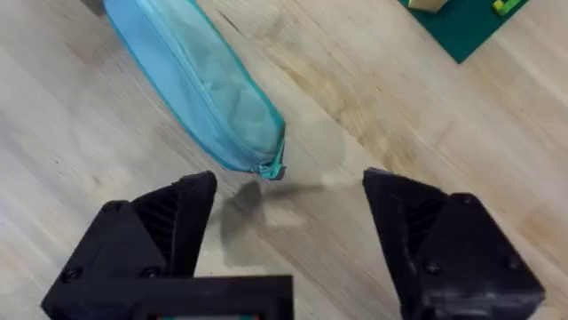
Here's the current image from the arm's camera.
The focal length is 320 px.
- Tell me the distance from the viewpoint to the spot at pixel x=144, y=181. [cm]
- ~32.7 cm
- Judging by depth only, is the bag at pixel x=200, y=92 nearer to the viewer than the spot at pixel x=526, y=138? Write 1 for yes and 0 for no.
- 1
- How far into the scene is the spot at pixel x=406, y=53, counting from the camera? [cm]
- ~34.3 cm
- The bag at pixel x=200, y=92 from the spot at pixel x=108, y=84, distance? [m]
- ~0.154 m
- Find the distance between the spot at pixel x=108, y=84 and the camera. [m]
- ~0.332 m
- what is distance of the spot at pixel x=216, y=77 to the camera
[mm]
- ~252 mm
